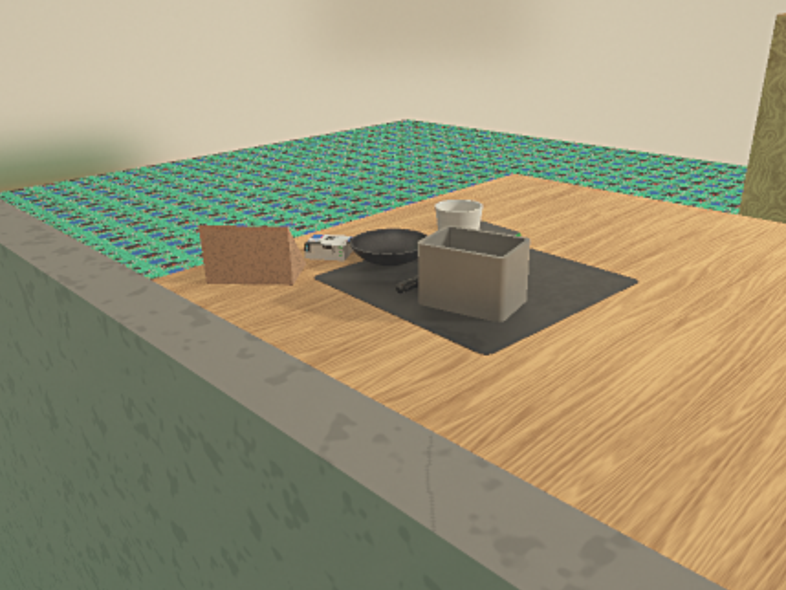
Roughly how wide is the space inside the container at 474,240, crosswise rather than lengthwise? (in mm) 78 millimetres.
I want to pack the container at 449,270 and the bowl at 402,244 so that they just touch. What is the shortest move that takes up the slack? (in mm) 68 millimetres.
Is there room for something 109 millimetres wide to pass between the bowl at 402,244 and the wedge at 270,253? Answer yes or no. No.
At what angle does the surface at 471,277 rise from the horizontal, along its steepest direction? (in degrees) 90 degrees.
